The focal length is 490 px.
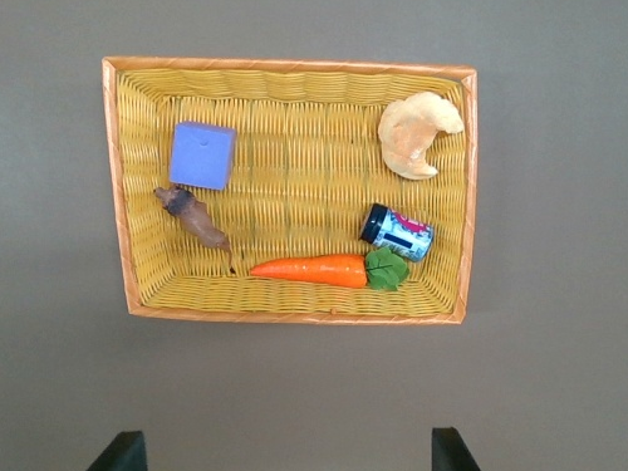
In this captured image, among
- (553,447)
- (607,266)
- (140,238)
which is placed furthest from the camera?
(553,447)

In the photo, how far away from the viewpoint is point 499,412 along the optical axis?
0.640m

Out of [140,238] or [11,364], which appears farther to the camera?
[11,364]

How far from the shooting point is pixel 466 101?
52.1 centimetres

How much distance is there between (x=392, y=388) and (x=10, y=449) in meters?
0.531

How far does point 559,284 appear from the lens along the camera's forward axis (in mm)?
611

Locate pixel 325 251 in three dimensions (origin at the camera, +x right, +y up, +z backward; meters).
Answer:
(0.015, -0.021, -0.605)

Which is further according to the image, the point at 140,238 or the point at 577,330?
the point at 577,330

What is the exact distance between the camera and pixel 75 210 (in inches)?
23.80

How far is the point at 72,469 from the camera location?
2.168 ft

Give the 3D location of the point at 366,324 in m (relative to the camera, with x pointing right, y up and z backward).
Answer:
(0.061, -0.104, -0.564)

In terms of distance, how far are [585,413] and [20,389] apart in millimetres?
764

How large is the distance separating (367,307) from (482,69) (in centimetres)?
30.9

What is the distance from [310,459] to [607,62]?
62.3cm

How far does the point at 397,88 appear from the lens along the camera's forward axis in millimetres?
536

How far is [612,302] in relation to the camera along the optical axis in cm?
61.4

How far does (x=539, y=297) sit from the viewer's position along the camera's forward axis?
61.4 cm

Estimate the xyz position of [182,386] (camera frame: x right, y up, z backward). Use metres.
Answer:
(-0.174, -0.201, -0.639)

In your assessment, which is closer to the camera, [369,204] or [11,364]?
[369,204]

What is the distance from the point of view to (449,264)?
56.9cm

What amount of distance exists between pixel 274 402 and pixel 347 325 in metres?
0.145

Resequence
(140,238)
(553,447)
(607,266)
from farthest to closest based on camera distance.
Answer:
(553,447) > (607,266) > (140,238)

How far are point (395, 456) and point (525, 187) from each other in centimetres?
39.6
